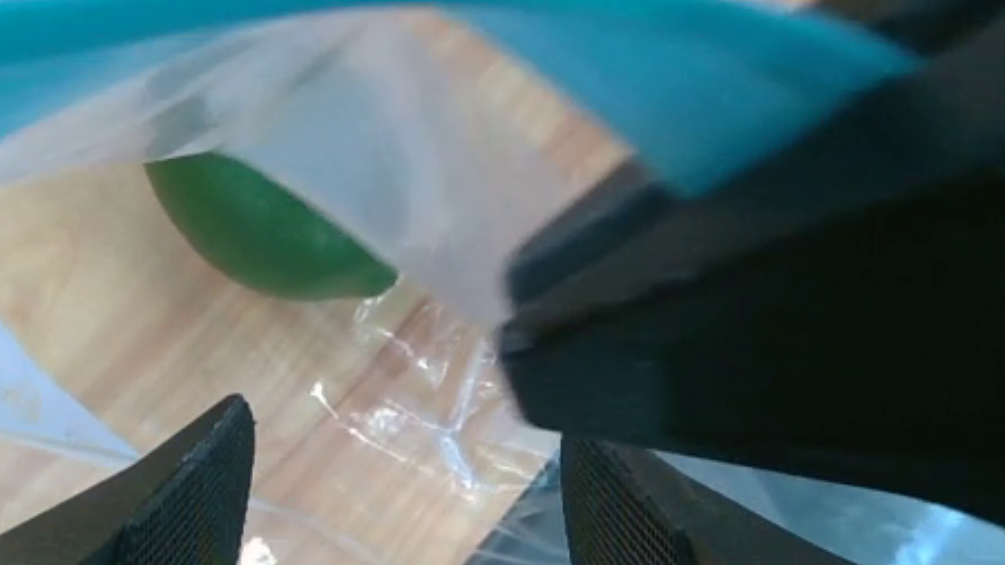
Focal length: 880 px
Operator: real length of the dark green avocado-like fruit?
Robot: The maximum extent of the dark green avocado-like fruit is roughly 2.6in.
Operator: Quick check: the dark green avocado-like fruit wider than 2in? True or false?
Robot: False
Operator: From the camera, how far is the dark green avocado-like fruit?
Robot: The depth of the dark green avocado-like fruit is 9.0in.
